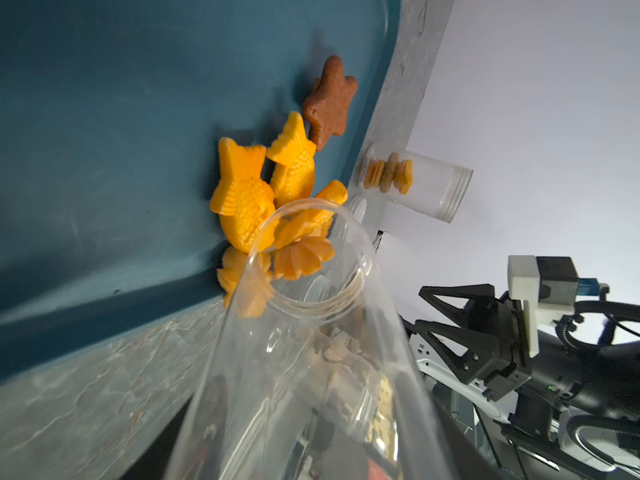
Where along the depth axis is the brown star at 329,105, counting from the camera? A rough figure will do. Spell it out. Seventeen centimetres.
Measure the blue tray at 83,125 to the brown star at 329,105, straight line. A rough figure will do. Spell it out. Thirteen centimetres.
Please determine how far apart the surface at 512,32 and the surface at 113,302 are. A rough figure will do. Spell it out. Seventy-four centimetres.
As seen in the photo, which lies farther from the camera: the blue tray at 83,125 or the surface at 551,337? The surface at 551,337.
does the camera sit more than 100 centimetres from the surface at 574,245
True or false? False.
